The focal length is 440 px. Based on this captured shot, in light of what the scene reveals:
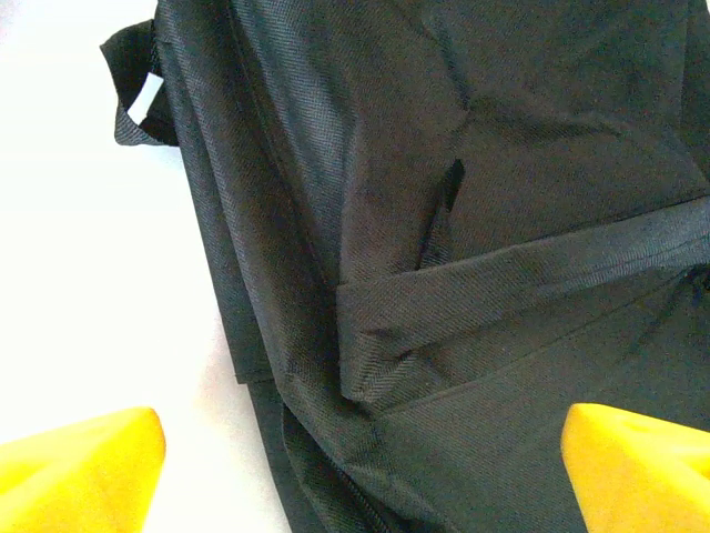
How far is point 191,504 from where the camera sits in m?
0.20

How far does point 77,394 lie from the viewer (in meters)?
0.20

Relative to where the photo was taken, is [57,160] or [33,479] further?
[57,160]

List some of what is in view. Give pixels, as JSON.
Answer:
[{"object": "webbing strap", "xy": [521, 278]}]

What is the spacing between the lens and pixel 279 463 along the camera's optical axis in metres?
0.20

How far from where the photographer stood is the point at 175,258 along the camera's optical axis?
22.7 centimetres

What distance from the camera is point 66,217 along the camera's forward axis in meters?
0.22

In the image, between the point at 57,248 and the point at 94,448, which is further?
the point at 57,248

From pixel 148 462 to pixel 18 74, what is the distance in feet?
0.79

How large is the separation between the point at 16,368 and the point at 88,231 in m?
0.07

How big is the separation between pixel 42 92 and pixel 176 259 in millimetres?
115

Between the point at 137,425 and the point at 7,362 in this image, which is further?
the point at 7,362

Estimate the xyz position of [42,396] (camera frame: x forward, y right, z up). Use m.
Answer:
(0.197, -0.143, -0.060)

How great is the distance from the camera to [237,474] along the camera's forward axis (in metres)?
0.21

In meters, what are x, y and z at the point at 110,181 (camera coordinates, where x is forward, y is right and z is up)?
(0.228, -0.129, 0.044)

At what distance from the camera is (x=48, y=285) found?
20.8cm

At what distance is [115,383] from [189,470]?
0.05 m

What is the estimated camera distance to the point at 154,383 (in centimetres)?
21.1
